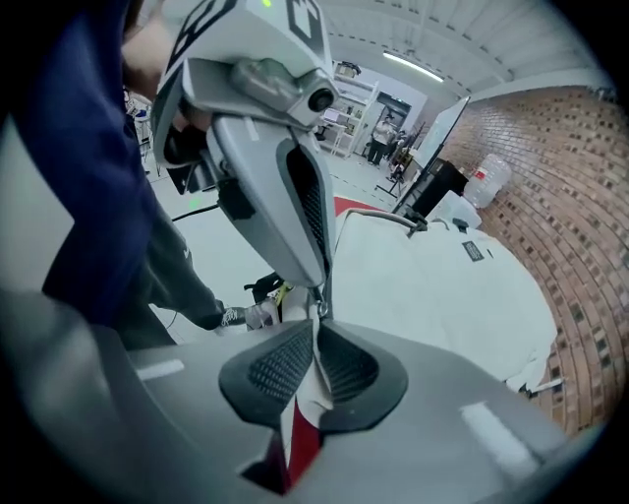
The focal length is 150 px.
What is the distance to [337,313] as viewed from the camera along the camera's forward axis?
0.400ft

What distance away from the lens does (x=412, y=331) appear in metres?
0.114

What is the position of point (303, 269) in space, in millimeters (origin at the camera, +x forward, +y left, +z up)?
(99, 10, -14)

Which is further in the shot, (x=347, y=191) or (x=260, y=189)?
(x=347, y=191)

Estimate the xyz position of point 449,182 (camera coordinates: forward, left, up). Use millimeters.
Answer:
(1165, -1373, 687)

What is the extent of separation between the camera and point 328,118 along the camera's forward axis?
2.643 meters

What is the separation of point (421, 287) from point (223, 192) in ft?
0.689

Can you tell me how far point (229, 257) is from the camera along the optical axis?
1003 mm

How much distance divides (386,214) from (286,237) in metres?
0.229

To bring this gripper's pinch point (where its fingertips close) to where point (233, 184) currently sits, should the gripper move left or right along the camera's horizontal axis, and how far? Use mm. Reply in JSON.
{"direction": "left", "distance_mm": 41}

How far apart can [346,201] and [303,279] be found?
0.281 meters

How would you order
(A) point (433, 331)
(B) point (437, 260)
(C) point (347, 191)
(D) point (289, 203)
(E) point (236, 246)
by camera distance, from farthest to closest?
(C) point (347, 191)
(E) point (236, 246)
(B) point (437, 260)
(A) point (433, 331)
(D) point (289, 203)

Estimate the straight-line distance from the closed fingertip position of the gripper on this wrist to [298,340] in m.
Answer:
0.038

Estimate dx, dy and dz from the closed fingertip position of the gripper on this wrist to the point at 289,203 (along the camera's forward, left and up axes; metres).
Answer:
(-0.016, 0.011, 0.082)

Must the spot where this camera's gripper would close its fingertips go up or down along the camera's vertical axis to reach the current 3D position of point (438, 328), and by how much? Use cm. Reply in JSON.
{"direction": "down", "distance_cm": 2.9}

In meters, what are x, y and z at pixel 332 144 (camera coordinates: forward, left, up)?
(3.159, -0.358, 2.532)

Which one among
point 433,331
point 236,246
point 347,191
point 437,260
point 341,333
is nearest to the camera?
point 341,333

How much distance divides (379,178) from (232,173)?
3.863 m

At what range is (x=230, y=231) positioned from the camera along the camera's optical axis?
1134 mm

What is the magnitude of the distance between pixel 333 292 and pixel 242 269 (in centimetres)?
101.4

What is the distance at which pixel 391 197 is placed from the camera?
267.1 centimetres

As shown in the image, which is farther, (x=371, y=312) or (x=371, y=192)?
(x=371, y=192)

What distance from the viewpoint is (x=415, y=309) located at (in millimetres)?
131

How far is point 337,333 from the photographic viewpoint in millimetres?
67

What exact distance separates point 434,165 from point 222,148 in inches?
81.89

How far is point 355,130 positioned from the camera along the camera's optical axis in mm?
2989

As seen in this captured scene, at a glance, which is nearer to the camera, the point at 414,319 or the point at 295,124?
the point at 295,124
